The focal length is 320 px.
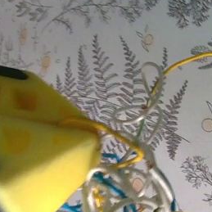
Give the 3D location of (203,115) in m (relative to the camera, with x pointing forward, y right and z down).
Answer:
(0.185, 0.057, 0.006)

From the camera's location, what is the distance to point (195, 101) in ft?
0.62

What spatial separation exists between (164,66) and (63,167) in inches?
4.89

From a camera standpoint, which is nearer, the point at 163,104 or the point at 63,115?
the point at 63,115

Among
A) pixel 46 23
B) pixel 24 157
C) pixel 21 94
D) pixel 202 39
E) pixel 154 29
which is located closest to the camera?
pixel 24 157

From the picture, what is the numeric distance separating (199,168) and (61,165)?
108 mm

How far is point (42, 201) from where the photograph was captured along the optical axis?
10.5 centimetres

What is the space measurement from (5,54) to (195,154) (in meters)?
0.27

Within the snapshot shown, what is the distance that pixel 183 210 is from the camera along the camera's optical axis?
190 millimetres

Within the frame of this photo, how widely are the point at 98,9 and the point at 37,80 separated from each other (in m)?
0.15

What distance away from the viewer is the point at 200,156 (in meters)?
0.18

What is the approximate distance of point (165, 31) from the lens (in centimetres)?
20.9

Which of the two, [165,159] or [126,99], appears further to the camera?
[126,99]

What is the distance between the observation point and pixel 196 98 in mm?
189

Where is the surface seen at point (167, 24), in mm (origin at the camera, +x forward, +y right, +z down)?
(208, 40, -53)

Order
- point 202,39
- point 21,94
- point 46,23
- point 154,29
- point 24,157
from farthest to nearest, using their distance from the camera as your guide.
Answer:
1. point 46,23
2. point 154,29
3. point 202,39
4. point 21,94
5. point 24,157

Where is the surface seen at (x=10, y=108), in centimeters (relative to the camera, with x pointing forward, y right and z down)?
(11.2, -3.3, 0.1)

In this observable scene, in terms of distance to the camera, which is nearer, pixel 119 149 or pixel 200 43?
pixel 200 43

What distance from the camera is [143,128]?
21.6cm

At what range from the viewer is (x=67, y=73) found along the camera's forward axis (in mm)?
284

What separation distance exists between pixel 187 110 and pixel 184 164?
0.106ft

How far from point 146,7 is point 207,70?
68 mm

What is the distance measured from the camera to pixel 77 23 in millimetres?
278
